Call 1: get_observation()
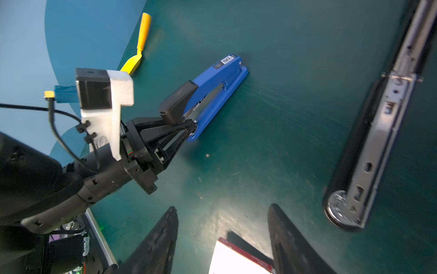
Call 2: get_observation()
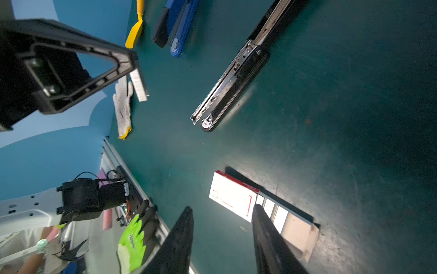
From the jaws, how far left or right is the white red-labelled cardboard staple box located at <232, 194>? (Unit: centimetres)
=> right: 1.9 centimetres
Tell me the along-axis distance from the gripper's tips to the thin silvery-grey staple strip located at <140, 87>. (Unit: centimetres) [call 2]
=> approx. 9.6 centimetres
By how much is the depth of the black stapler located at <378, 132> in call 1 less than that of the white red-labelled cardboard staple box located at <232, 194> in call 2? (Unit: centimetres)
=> 7.4 centimetres
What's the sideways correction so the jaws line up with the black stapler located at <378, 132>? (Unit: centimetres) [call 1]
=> right: 14.7 centimetres
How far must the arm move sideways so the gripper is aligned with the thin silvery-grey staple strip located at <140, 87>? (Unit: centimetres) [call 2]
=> left: 8.0 centimetres
